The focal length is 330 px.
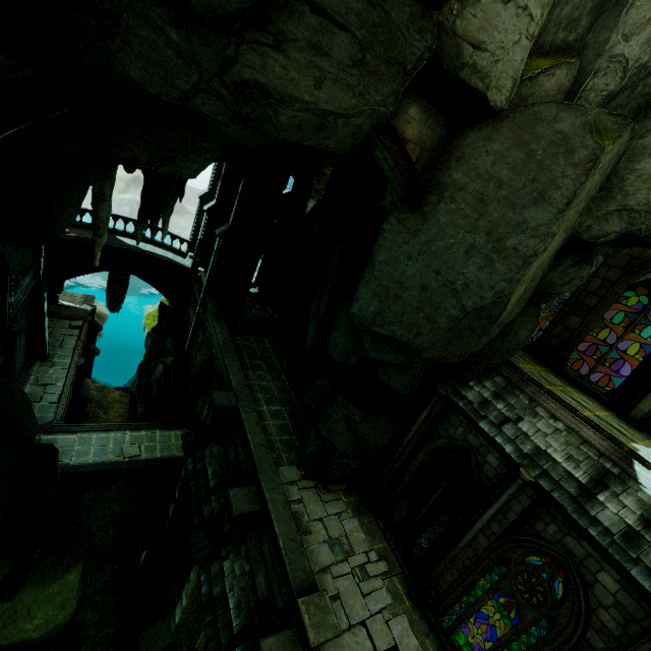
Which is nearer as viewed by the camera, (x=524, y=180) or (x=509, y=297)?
(x=524, y=180)

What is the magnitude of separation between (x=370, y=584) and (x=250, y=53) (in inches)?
528

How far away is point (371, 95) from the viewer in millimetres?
5910

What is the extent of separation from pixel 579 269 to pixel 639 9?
534cm

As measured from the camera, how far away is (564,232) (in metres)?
7.20

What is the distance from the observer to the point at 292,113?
18.5ft

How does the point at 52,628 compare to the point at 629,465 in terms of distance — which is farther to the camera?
the point at 52,628

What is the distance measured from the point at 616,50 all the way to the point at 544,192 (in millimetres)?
2800

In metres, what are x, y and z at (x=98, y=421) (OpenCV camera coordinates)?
(-17.44, 7.37, 24.97)

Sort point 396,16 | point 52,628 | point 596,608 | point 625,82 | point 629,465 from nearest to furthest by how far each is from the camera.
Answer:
point 396,16, point 625,82, point 596,608, point 629,465, point 52,628

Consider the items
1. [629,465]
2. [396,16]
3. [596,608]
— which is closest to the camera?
[396,16]

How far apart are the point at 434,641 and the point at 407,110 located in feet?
45.5

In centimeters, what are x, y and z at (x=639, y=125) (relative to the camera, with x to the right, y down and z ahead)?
(674, -429, 699)

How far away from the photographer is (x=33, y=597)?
1091 cm

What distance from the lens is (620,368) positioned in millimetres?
22391

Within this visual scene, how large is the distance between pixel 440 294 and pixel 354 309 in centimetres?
258

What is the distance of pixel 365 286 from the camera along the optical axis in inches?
370

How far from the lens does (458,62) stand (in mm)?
5988

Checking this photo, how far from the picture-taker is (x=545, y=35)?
274 inches

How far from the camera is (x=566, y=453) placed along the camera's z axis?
827 cm

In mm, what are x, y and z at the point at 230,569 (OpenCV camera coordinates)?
(-2984, 7642, 10211)

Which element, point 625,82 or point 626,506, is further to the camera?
point 626,506

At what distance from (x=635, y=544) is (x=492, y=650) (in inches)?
189
